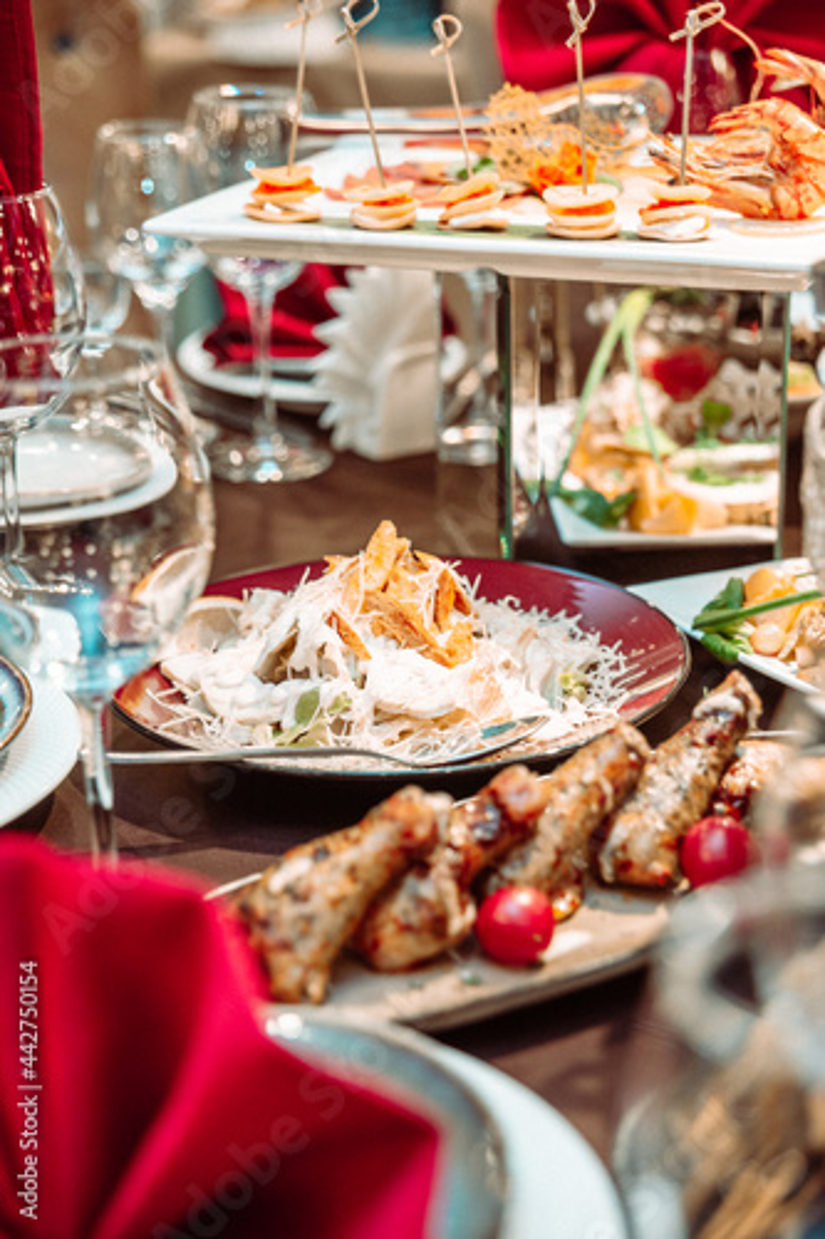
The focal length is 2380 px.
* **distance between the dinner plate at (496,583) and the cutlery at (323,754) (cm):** 20.4
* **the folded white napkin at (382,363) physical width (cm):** 7.1
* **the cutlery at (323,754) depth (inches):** 37.3
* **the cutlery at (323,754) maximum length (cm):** 17.9
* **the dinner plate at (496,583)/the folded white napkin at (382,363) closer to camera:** dinner plate
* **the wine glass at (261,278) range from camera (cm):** 142.0
